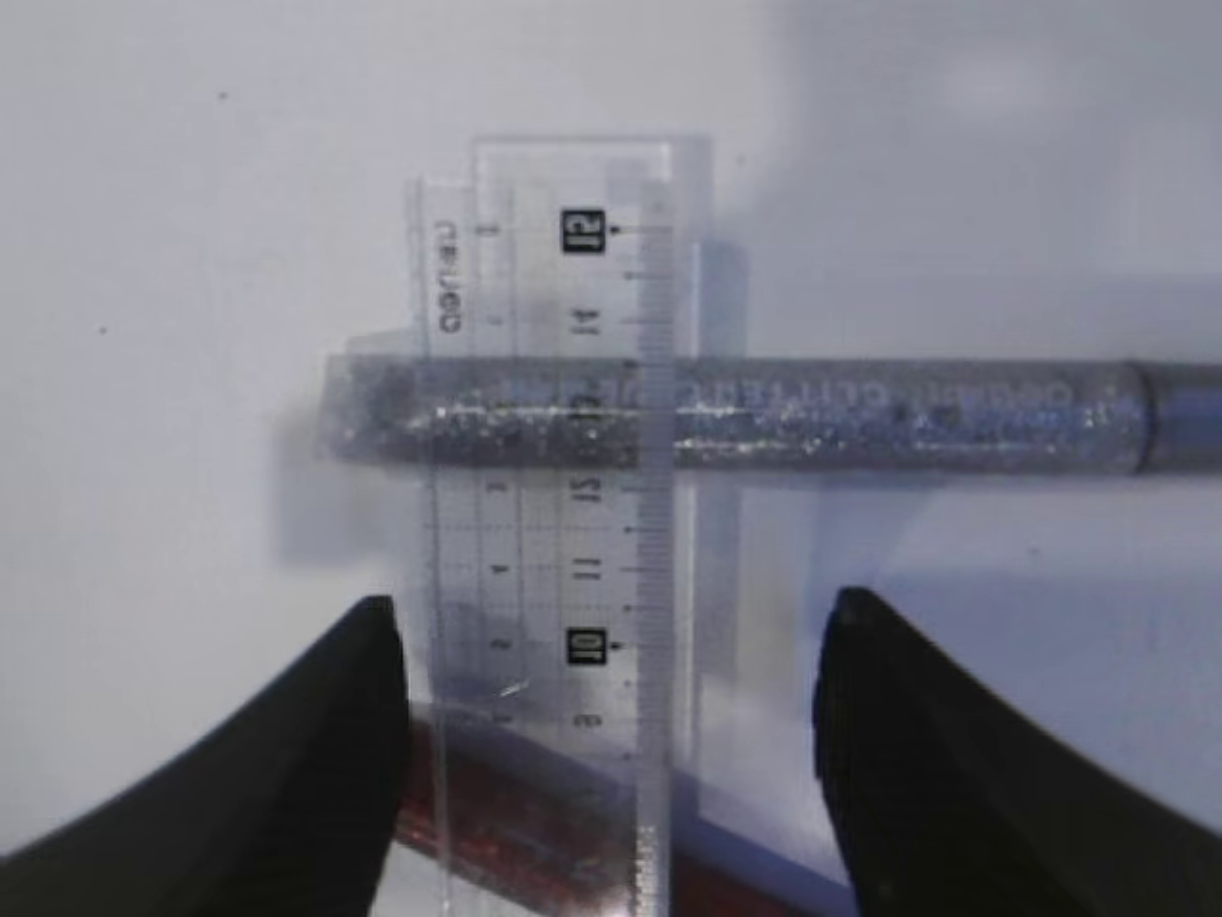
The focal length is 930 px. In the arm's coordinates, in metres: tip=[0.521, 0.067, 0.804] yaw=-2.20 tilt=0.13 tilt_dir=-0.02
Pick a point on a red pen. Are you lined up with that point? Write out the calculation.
Red pen: at (518, 824)
Where the gripper would land: (604, 619)
Offset right in the picture ≈ -0.012 m
Offset up in the picture ≈ -0.030 m
Picture right, in the arm's axes = (cos(yaw), sin(yaw)) = (cos(-2.20), sin(-2.20)) = (-0.589, -0.808)
Picture up, in the arm's axes = (-sin(yaw), cos(yaw)) = (0.808, -0.589)
Move = offset right * picture right + offset up * picture up = -0.012 * (-0.589, -0.808) + (-0.030) * (0.808, -0.589) = (-0.017, 0.027) m
Target = tip + move = (0.521, 0.067) + (-0.017, 0.027) = (0.504, 0.094) m
Length of the move = sqrt((-0.017)^2 + 0.027^2) = 0.032 m
Lined up (within 0.02 m)? 0.032 >= 0.02, so no
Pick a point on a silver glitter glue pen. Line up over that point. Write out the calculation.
Silver glitter glue pen: at (764, 413)
Where the gripper would land: (604, 619)
Offset right in the picture ≈ 0.019 m
Offset up in the picture ≈ 0.029 m
Picture right, in the arm's axes = (cos(yaw), sin(yaw)) = (cos(-2.20), sin(-2.20)) = (-0.589, -0.808)
Picture up, in the arm's axes = (-sin(yaw), cos(yaw)) = (0.808, -0.589)
Move = offset right * picture right + offset up * picture up = 0.019 * (-0.589, -0.808) + 0.029 * (0.808, -0.589) = (0.012, -0.032) m
Target = tip + move = (0.521, 0.067) + (0.012, -0.032) = (0.533, 0.035) m
Length of the move = sqrt(0.012^2 + (-0.032)^2) = 0.034 m
Lined up before the move (within 0.02 m)? 0.034 >= 0.02, so no
